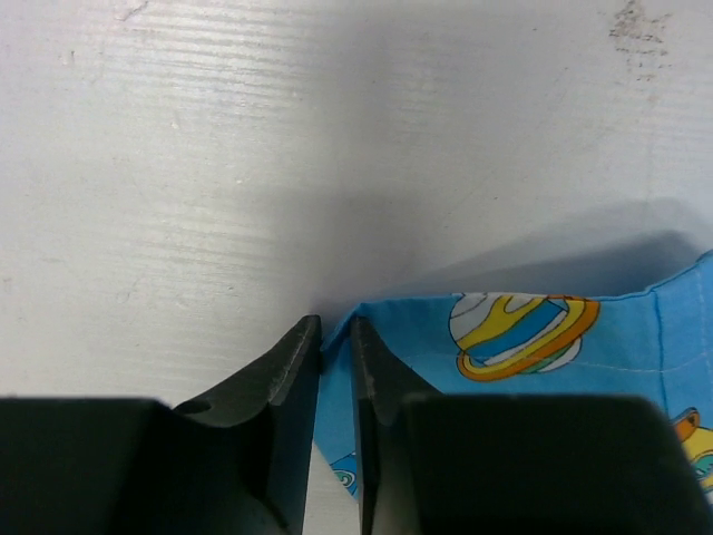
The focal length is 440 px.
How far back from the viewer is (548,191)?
130 mm

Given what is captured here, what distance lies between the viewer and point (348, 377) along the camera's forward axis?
0.148m

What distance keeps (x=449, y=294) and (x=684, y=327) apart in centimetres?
6.6

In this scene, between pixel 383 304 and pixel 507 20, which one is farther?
pixel 383 304

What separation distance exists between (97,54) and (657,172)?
0.527ft

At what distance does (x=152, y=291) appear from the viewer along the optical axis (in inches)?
5.46

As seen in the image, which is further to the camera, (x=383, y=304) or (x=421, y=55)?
(x=383, y=304)

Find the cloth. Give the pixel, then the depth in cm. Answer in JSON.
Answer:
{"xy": [524, 336], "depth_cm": 13.4}

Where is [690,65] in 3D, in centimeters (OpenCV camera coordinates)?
(9.2, -5.7, 11.8)

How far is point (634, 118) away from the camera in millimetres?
122

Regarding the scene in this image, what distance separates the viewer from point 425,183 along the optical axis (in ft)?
0.419

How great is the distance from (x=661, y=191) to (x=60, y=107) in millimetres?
175

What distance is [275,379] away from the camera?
0.292 feet

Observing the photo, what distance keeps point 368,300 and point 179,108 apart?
0.078 meters

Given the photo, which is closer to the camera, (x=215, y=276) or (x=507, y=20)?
(x=507, y=20)

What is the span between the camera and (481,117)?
121mm

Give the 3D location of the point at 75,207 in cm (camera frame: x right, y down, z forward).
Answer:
(-8.2, -2.0, 12.7)

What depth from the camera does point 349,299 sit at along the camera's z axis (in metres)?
0.142
